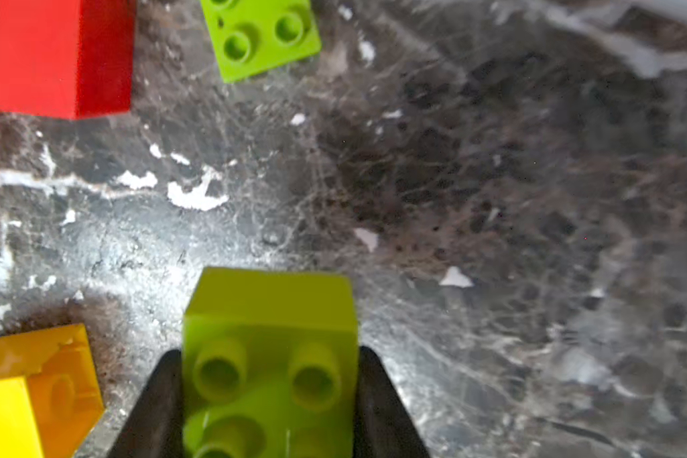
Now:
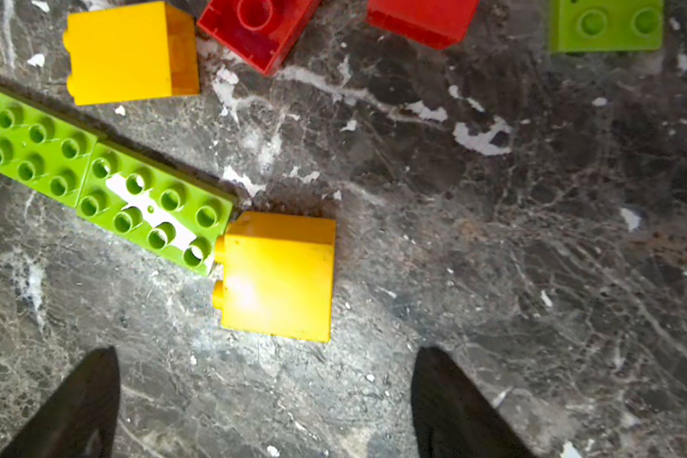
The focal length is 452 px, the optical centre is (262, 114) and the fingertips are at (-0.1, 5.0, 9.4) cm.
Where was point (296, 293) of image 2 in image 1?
[2, 440]
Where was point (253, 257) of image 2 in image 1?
out of view
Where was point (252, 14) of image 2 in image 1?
out of view
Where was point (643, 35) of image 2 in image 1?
[288, 43]
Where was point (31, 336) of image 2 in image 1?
out of view
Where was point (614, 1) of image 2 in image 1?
[252, 14]
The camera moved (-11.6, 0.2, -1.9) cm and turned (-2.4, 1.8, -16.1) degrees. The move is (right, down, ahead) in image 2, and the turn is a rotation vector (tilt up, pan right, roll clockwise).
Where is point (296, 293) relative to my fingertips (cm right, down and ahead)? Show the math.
In image 1: (2, 440)
Lens distortion: small
Corrected for the turn = (2, 440) rotated by (2.4, -1.8, 16.1) degrees = (-88, 333)
Parallax in x = -88 − 296 = -384 px
Pixels from centre = -88 − 262 = -350 px
Depth = (focal length × move right − pixels from centre × move ahead) / parallax = (452 × (-11.6) − (-350) × (-1.9)) / (-384) = (-5243.2 − 665) / (-384) = -5908.2 / (-384) = 15.4 cm
Right of the camera ≈ 1.2 cm
Down from the camera ≈ 5.7 cm
From the fingertips = (right, down, depth) − fingertips = (1.2, 5.7, 15.4) − (-0.1, 5.0, 9.4) = (1.3, 0.7, 6.0) cm
Is that point where the fingertips would close? no
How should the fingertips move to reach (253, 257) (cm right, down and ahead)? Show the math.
In image 1: out of view, so can't triangulate
Depth ≈ 15.7 cm
Right of the camera ≈ -0.3 cm
Down from the camera ≈ 4.7 cm
From the fingertips = (right, down, depth) − fingertips = (-0.3, 4.7, 15.7) − (-0.1, 5.0, 9.4) = (-0.2, -0.3, 6.3) cm
Is that point where the fingertips would close? no
